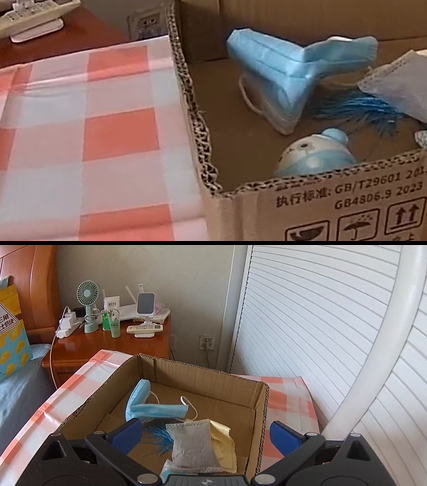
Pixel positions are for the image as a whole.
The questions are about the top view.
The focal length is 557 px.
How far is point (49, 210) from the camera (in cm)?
32.1
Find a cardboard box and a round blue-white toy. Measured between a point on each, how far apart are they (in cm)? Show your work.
Cardboard box: pixel (425, 221), depth ~ 25.5 cm
Round blue-white toy: pixel (317, 154), depth ~ 26.6 cm
Offset across the image ~ 6.0 cm
Depth offset = 26.6 - 25.5 = 1.1 cm
Total distance = sqrt(offset across the image**2 + depth offset**2) = sqrt(6.0**2 + 1.1**2) = 6.1 cm
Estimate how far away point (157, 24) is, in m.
1.109
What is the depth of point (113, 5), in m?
1.024
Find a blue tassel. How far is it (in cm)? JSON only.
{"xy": [365, 112], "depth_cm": 36.2}
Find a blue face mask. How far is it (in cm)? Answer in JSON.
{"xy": [283, 72], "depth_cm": 32.7}
